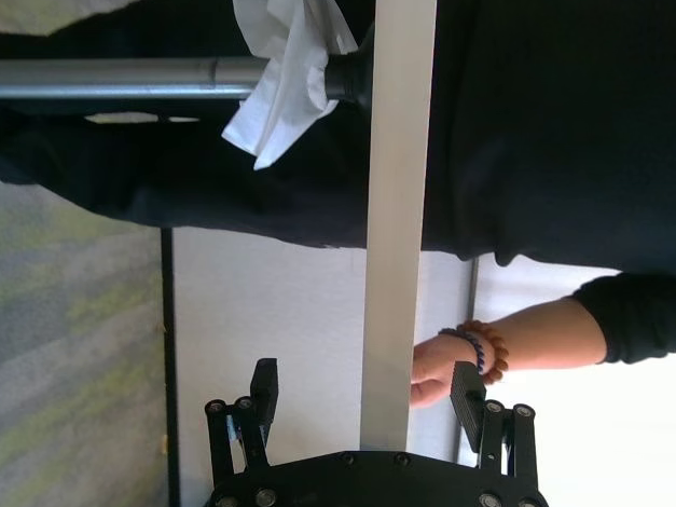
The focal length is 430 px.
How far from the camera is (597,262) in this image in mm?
509

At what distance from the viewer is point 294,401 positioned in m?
1.39

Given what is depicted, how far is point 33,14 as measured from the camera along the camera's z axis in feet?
2.85

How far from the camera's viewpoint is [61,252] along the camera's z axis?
979 mm

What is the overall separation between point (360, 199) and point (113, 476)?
46.99 inches

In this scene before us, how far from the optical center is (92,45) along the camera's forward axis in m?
0.56

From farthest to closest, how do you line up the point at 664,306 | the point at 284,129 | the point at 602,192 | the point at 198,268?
the point at 198,268
the point at 664,306
the point at 602,192
the point at 284,129

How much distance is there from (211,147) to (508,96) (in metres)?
0.38

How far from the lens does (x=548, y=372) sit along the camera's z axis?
3.977 ft

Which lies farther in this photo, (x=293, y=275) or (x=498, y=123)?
(x=293, y=275)

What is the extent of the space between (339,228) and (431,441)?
1024 millimetres

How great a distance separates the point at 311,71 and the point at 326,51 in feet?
0.07

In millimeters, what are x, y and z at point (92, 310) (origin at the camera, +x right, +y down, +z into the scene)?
(-635, 146, 1087)

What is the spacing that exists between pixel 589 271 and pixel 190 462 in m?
1.44

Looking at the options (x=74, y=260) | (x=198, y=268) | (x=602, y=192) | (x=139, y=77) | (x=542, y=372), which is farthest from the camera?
(x=198, y=268)

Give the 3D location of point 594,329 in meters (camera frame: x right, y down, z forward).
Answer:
(0.322, 0.095, 0.531)

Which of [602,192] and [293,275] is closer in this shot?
[602,192]

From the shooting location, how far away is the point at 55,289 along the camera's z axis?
37.98 inches

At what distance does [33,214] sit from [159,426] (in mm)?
852

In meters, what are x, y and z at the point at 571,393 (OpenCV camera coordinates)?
(0.668, 0.399, 1.206)

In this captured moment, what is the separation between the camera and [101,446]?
3.782 ft

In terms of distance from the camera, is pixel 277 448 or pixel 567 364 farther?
pixel 277 448

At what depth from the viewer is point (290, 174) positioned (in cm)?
55.1
